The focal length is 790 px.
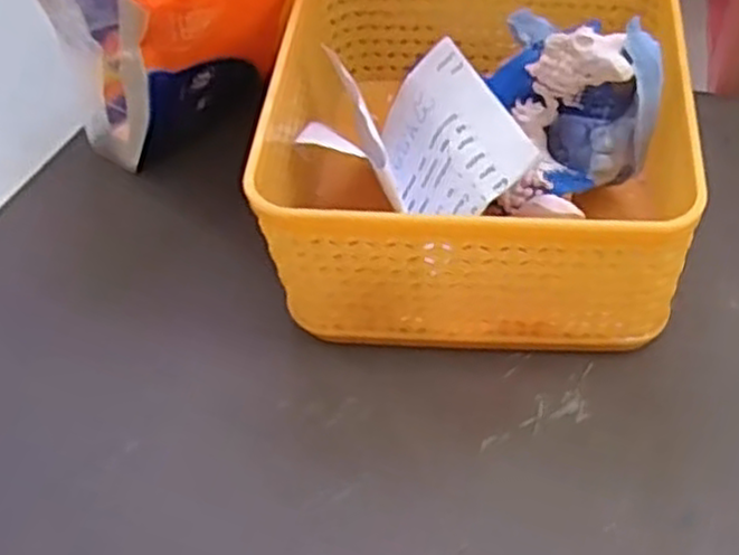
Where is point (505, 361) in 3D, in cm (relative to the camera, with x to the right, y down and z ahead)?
(4.6, 2.8, 26.2)

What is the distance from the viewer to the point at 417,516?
0.230m

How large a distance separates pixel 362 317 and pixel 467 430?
0.050 metres

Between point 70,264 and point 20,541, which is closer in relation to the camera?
point 20,541

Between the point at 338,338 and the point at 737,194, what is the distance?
16.6cm

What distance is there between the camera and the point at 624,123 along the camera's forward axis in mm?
256

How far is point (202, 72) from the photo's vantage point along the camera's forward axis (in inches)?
11.61

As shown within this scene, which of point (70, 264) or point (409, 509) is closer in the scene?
point (409, 509)

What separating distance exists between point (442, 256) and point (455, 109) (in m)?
0.067

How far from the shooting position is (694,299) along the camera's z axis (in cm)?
26.5

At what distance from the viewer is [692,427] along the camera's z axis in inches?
9.24

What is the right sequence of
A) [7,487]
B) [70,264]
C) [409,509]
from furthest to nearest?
[70,264] → [7,487] → [409,509]

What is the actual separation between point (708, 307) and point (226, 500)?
0.564 feet

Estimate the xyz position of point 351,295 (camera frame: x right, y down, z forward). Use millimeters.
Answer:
(-4, 6, 251)

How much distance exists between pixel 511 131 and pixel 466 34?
0.254 ft

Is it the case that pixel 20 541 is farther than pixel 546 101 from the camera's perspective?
No

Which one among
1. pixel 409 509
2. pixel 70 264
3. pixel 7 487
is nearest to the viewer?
pixel 409 509

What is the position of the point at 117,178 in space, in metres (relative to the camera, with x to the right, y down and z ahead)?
(-0.092, -0.036, 0.329)

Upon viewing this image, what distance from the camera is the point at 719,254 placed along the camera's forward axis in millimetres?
277

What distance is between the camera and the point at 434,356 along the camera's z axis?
0.266 meters

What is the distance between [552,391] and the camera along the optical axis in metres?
0.250

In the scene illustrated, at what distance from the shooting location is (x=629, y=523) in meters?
0.218

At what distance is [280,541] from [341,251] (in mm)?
86
